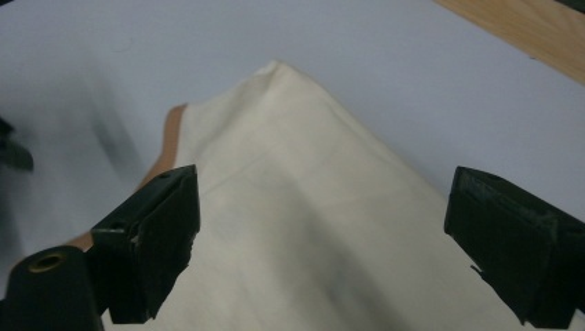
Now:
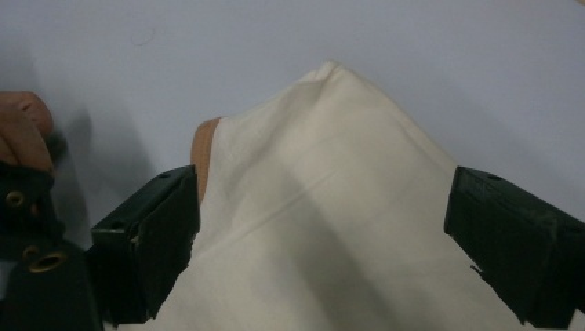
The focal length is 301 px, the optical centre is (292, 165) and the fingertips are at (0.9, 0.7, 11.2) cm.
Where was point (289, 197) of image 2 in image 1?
[243, 163]
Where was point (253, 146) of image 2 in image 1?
[214, 125]
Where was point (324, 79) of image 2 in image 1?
[271, 73]
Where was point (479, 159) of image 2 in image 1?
[400, 140]
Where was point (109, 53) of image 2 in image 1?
[91, 57]
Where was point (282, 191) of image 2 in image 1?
[238, 158]
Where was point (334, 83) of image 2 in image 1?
[279, 76]
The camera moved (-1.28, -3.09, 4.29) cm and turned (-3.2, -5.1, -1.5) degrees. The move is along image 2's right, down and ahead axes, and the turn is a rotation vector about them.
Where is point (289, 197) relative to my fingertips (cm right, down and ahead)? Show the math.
Same point in image 1: (243, 163)
Lens distortion: small
Corrected for the turn = (243, 163) rotated by (3.2, 5.1, 1.5) degrees = (270, 145)
Shift in y = 145 - 197 = -52 px
Pixels from centre = 145 - 165 = -20 px
Depth = (focal length × move down - pixels from centre × move ahead) / shift = (301 × (-3.09) - (-20) × 4.29) / (-52) = (-930.09 - (-85.8)) / (-52) = -844.29 / (-52) = 16.2 cm
Right of the camera = (x - centre x) × depth / focal length = (289 - 292) × 16.2 / 301 = -0.2 cm
Down from the camera = (y - centre y) × depth / focal length = (197 - 165) × 16.2 / 301 = 1.7 cm
Offset = (right, down, depth) - fingertips = (-0.2, 1.7, 16.2) - (0.9, 0.7, 11.2) = (-1.1, 1.0, 5.0) cm
Would closing now pinch that exact spot? no
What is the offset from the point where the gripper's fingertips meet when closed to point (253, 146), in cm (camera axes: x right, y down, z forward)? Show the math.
Same point in image 1: (214, 125)
Lens distortion: small
Corrected for the turn = (214, 125) rotated by (3.2, 5.1, 1.5) degrees = (243, 107)
Shift in y = 107 - 146 = -39 px
Pixels from centre = 107 - 165 = -58 px
Depth = (focal length × move down - pixels from centre × move ahead) / shift = (301 × (-3.09) - (-58) × 4.29) / (-39) = (-930.09 - (-248.82)) / (-39) = -681.27 / (-39) = 17.5 cm
Right of the camera = (x - centre x) × depth / focal length = (253 - 292) × 17.5 / 301 = -2.3 cm
Down from the camera = (y - centre y) × depth / focal length = (146 - 165) × 17.5 / 301 = -1.1 cm
Offset = (right, down, depth) - fingertips = (-2.3, -1.1, 17.5) - (0.9, 0.7, 11.2) = (-3.2, -1.8, 6.3) cm
Would closing now pinch that exact spot? no
